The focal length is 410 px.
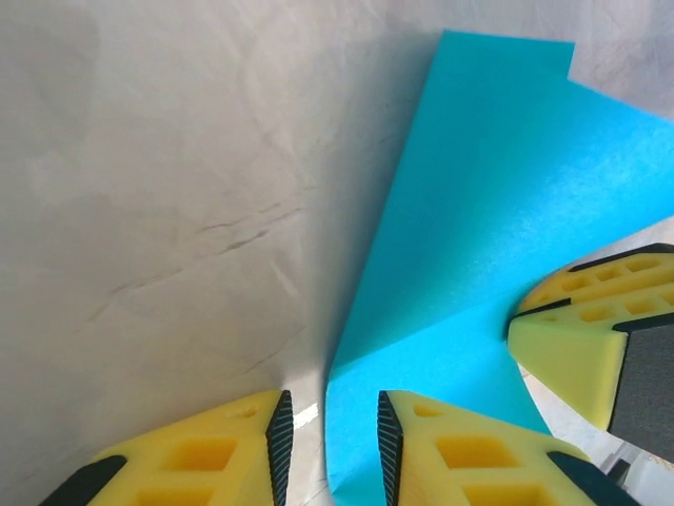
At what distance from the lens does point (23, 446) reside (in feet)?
0.203

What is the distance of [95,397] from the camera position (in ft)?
0.218

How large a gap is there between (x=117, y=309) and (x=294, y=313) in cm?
3.5

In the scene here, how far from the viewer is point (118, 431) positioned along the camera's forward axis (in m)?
0.071

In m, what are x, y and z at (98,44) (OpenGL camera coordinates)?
(-0.030, 0.027, -0.052)

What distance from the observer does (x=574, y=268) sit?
16.9 centimetres

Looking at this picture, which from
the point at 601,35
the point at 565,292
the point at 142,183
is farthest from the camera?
the point at 565,292

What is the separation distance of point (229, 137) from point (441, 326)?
0.087m

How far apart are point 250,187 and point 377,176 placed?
0.031 metres

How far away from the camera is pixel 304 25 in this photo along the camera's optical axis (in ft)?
0.226

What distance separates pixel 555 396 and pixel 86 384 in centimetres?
24.1

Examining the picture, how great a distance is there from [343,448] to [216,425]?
53mm

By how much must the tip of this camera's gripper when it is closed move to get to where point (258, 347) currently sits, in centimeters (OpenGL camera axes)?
(-1.6, 1.6, 0.8)

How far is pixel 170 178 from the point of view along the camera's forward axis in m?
0.063

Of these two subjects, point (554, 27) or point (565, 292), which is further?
point (565, 292)

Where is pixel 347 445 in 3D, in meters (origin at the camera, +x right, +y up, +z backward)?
(0.004, -0.052, -0.113)

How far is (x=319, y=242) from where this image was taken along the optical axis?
8.6 centimetres

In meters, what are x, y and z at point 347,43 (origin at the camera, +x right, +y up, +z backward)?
(0.003, 0.038, -0.075)

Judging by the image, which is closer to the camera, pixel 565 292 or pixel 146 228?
pixel 146 228

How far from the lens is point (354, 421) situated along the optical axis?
112mm

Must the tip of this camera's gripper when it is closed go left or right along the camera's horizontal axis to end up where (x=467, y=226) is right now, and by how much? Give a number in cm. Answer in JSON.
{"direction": "right", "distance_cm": 3.1}

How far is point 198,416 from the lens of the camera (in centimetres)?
7.5

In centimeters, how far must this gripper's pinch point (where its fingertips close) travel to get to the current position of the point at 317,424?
1.5

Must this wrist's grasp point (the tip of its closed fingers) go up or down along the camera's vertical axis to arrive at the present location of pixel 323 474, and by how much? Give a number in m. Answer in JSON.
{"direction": "down", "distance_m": 0.025}

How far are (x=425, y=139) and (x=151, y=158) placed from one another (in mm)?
58

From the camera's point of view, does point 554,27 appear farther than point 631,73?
No

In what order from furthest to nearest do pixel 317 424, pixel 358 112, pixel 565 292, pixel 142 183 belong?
pixel 565 292
pixel 317 424
pixel 358 112
pixel 142 183
